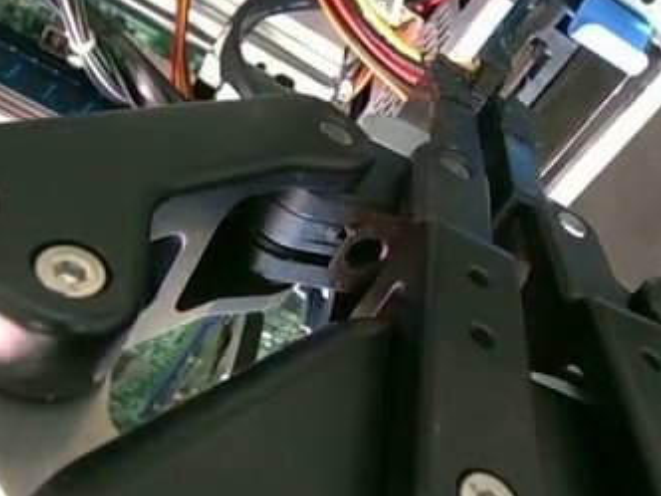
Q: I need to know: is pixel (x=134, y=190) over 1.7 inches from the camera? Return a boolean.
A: True
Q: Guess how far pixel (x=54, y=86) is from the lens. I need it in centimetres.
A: 31.8 centimetres.
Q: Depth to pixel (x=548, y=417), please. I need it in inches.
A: 3.4 inches.
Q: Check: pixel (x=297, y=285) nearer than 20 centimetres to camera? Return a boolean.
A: True
